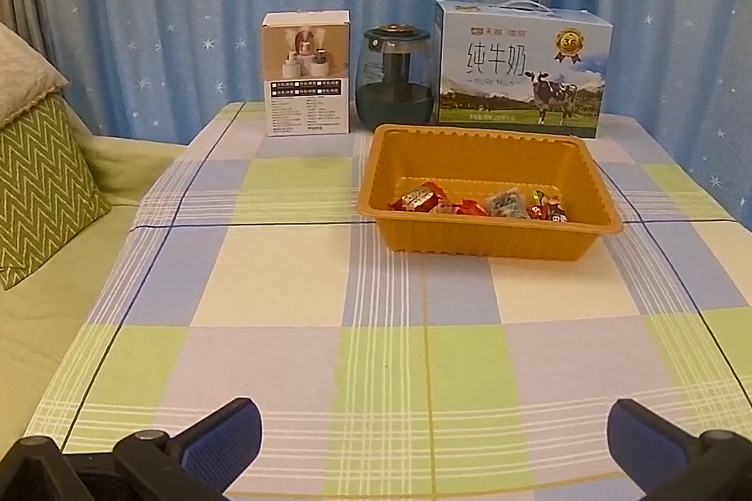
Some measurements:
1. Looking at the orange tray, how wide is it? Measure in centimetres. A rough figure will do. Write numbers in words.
Twenty-seven centimetres
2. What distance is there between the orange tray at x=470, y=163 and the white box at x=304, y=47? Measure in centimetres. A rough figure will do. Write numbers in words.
Thirty-one centimetres
